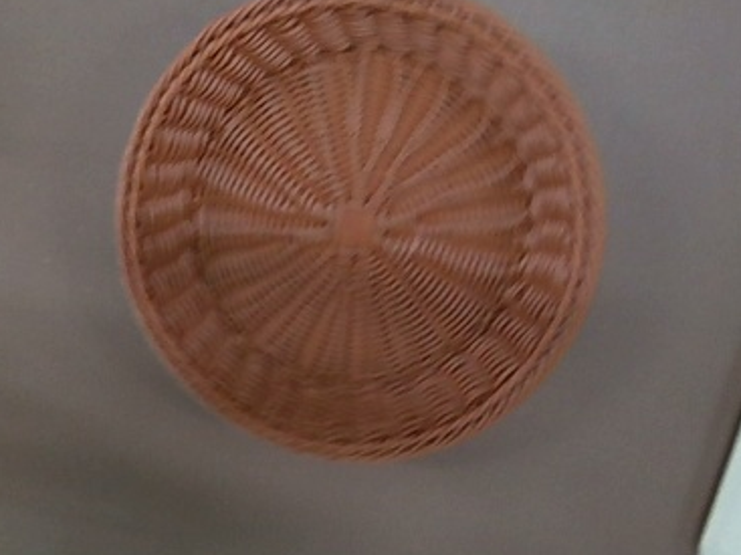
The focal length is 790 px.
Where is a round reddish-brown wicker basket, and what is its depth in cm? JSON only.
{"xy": [364, 200], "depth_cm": 51.3}
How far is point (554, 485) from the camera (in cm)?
55.9
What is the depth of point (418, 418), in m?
0.514
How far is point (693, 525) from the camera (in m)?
0.555
